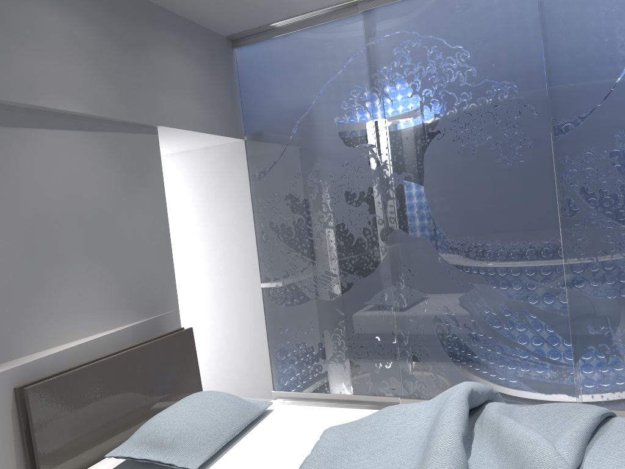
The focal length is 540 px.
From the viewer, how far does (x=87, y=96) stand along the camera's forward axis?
2721mm

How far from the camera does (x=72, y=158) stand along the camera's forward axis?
8.75 ft

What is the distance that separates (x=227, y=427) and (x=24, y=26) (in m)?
1.99

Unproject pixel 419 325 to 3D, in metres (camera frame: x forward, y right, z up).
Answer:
(3.58, 0.71, -0.60)

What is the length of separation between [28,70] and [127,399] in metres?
1.57

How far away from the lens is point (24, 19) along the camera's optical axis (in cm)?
242

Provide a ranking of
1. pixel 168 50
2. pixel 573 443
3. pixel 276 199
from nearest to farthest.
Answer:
pixel 573 443 < pixel 168 50 < pixel 276 199

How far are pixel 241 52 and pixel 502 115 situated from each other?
1.95 meters

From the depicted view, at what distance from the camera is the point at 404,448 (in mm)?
2047

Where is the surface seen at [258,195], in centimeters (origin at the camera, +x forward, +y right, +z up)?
(406, -41, 29)

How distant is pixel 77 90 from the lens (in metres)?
2.66

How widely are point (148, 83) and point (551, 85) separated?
2329 millimetres

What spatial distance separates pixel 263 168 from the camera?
4028mm

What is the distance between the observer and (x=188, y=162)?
4345mm

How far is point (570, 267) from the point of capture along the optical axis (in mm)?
3141

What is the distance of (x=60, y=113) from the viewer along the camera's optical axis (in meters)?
2.62

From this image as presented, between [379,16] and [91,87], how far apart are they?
1873 millimetres

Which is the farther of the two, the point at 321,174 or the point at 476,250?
the point at 321,174

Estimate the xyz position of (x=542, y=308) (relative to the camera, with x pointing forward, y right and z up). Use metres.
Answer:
(3.25, 1.38, -0.45)

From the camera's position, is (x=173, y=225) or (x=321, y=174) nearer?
(x=321, y=174)

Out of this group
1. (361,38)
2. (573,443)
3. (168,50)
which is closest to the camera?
(573,443)

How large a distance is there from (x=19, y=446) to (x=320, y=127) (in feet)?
8.53

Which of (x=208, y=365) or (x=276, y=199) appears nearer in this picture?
(x=276, y=199)
